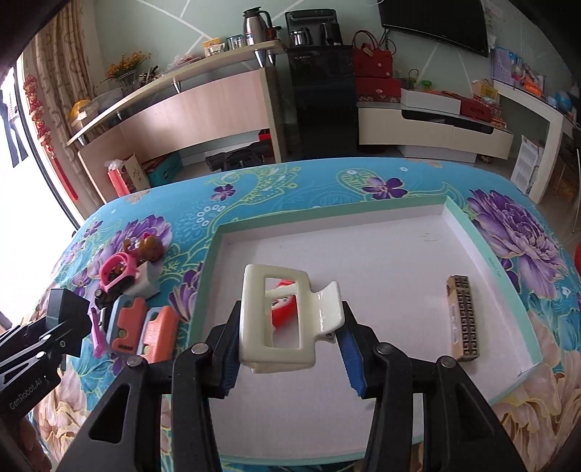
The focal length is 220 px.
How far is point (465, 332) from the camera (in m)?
0.129
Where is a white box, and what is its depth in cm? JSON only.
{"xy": [414, 99], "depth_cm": 92.9}
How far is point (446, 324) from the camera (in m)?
0.154
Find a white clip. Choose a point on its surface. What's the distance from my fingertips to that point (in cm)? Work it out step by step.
Where the fingertips would meet: pixel (291, 311), depth ≈ 12.9 cm
White clip: pixel (319, 310), depth ≈ 10.0 cm
Ahead = object depth - fingertip depth = 10.0 - 12.9 = -2.9 cm
Right of the fingertips ≈ 1.3 cm
Down from the fingertips ≈ -0.8 cm
Straight-line distance = √(ahead² + right² + down²) = √((-2.9)² + 1.3² + (-0.8)²) = 3.3 cm
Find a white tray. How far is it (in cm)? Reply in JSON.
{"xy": [392, 254], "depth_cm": 21.7}
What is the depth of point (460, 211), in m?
0.207
